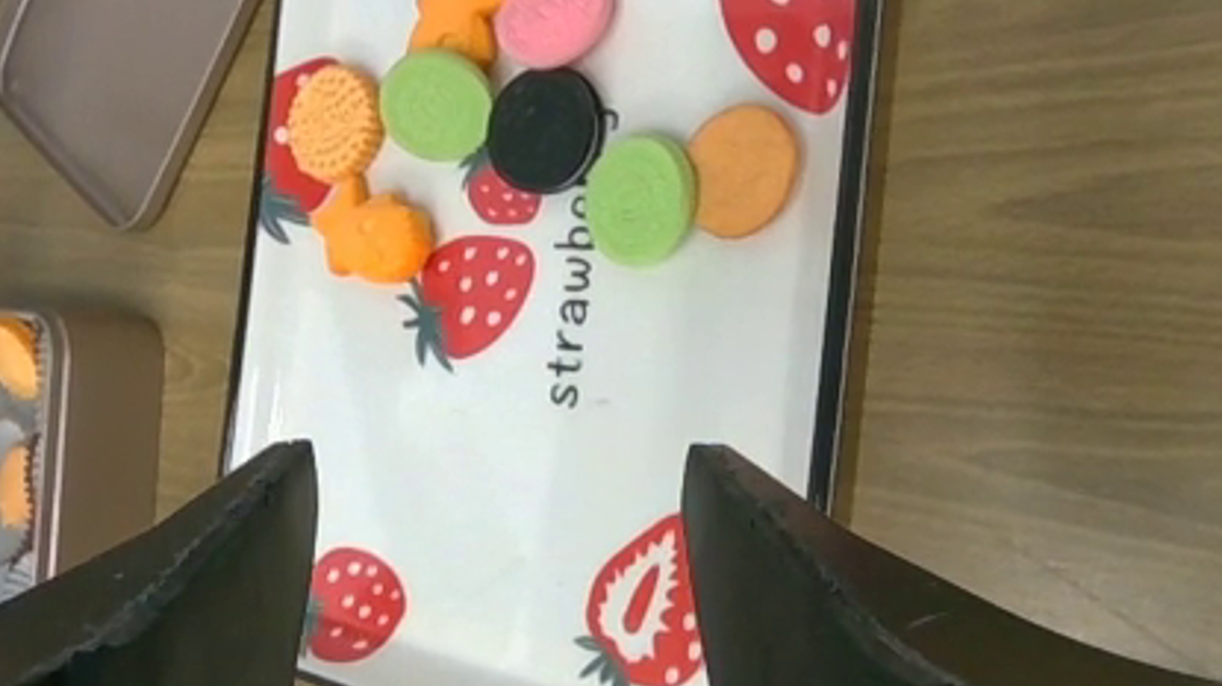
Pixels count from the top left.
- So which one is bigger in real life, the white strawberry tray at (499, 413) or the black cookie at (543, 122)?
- The white strawberry tray.
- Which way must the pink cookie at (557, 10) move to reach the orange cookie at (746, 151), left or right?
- Right.
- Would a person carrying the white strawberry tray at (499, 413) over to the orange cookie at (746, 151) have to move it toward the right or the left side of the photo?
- Right.
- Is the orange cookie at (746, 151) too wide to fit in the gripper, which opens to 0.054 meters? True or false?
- False.
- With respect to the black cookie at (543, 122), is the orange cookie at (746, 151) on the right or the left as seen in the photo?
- Right.
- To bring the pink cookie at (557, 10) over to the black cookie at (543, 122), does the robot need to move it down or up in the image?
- Down.
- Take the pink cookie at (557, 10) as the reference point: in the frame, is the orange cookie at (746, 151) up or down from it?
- Down.
